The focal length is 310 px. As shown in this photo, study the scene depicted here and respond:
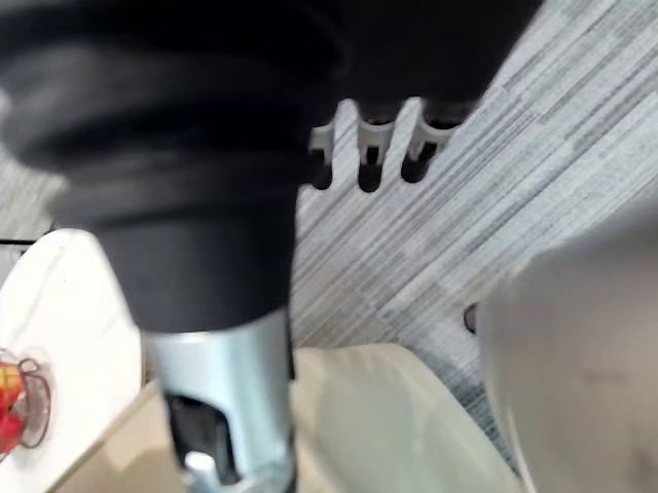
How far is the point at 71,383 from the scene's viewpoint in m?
0.523

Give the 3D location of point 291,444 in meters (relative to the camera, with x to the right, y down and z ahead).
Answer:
(-0.007, 0.045, 0.074)

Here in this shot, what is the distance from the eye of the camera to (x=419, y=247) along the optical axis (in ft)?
1.891

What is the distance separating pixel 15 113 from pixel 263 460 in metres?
0.079

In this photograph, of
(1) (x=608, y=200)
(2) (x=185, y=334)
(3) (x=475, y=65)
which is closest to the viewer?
(2) (x=185, y=334)

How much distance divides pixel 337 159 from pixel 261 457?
0.697 meters

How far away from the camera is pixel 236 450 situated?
0.066m

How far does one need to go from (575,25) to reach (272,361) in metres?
0.806

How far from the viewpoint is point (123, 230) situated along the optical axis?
2.15 inches

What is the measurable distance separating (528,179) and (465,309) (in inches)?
9.77

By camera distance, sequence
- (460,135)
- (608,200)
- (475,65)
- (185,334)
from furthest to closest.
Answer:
1. (460,135)
2. (608,200)
3. (475,65)
4. (185,334)

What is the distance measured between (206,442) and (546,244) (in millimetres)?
572

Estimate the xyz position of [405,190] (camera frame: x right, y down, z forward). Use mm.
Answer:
(172, -136, 618)

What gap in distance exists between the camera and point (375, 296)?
0.592m

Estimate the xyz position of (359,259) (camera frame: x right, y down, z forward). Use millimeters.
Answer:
(80, 2, 626)

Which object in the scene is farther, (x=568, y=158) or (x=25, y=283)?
(x=25, y=283)

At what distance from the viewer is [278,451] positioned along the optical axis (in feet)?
0.232

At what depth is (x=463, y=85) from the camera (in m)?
0.089

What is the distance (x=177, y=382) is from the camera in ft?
0.203

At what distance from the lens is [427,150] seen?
5.93 inches

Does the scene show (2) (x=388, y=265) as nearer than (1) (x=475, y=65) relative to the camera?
No

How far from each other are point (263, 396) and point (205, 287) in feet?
0.089

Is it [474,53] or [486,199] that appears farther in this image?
[486,199]
